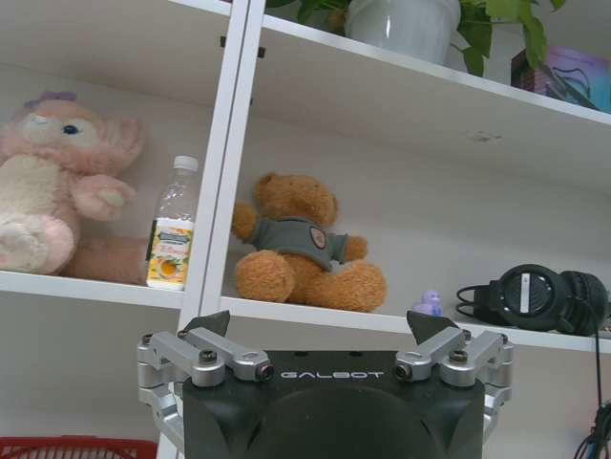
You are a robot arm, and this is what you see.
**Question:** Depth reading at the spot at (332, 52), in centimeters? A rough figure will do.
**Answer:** 48cm

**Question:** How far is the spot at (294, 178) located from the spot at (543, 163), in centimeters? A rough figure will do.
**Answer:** 51cm

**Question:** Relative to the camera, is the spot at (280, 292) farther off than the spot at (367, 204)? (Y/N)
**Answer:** N

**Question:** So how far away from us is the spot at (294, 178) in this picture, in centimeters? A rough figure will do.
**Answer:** 60cm

